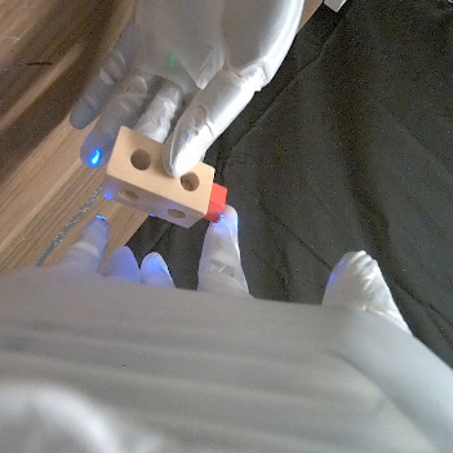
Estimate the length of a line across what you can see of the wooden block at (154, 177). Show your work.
Physical size ≈ 6.1 cm
Edge pixels: (109, 160), (210, 198)
Size in pixels = √((210 - 109)² + (198 - 160)²) = 108 px
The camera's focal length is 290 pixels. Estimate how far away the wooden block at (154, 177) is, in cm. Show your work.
Depth = focal length × physical size / size in pixels = 290 × 6.1 / 108 = 16.4 cm
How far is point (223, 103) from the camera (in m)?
0.17
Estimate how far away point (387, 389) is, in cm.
5.8
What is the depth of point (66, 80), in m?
0.24
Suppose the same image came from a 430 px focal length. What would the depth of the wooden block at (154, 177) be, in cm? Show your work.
Depth = focal length × physical size / size in pixels = 430 × 6.1 / 108 = 24.3 cm
